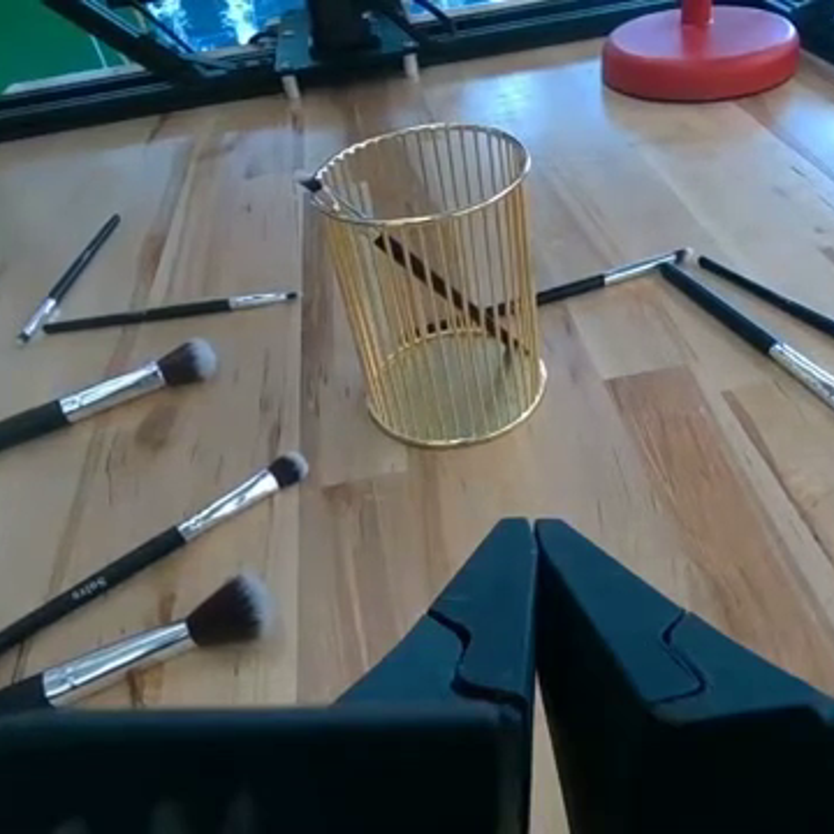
* **sideways move to the larger dark-bristled brush at pixel x=186, y=367:** Left by 146 mm
* **TCP lateral offset to the thin brush at pixel x=283, y=473:** Left by 85 mm
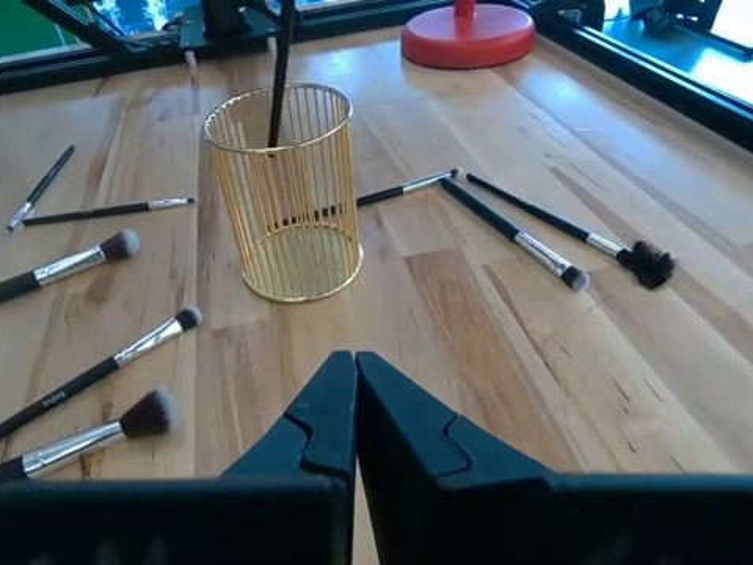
* **sideways move to the larger dark-bristled brush at pixel x=120, y=248:** Left by 146 mm
* **TCP lateral offset to the thin brush at pixel x=185, y=320:** Left by 85 mm
